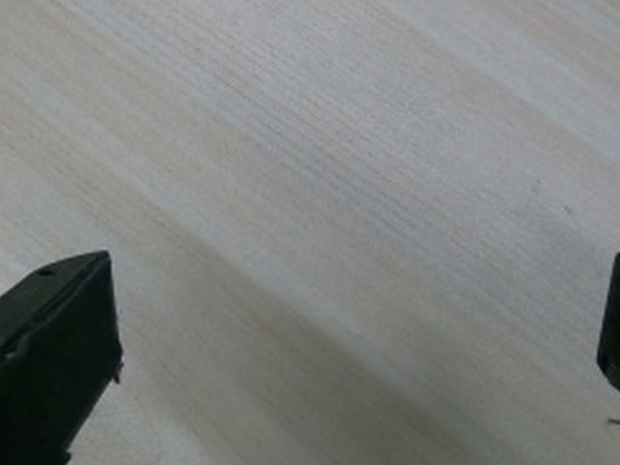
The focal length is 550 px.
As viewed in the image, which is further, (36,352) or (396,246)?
(396,246)

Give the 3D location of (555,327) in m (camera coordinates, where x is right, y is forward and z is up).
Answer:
(0.062, 0.138, -0.024)

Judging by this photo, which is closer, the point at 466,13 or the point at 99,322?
the point at 99,322

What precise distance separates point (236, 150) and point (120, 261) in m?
0.04

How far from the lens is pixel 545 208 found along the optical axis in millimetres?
144

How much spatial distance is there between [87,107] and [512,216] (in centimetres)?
11.9

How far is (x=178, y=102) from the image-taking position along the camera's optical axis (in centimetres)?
15.2

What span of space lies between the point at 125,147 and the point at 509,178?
0.340ft

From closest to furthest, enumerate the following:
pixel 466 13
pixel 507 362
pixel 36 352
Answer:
pixel 36 352 < pixel 507 362 < pixel 466 13

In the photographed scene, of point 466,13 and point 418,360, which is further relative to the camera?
point 466,13

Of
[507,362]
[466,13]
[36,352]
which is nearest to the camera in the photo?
[36,352]

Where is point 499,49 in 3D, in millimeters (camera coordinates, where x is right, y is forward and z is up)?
(53, 154, 51)

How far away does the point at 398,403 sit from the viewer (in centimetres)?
13.4

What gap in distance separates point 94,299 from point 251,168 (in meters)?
0.07

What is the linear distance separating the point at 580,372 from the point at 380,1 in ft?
0.37

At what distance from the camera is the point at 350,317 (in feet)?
0.46

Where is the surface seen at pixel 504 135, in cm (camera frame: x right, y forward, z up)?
(5.3, 14.9, 2.6)

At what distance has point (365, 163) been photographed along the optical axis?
0.484 feet

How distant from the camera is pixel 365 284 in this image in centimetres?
14.1

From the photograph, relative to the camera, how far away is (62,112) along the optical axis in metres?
0.15

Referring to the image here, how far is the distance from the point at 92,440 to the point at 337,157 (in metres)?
0.10

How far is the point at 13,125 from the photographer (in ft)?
0.50

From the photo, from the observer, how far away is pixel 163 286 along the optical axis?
0.463 ft
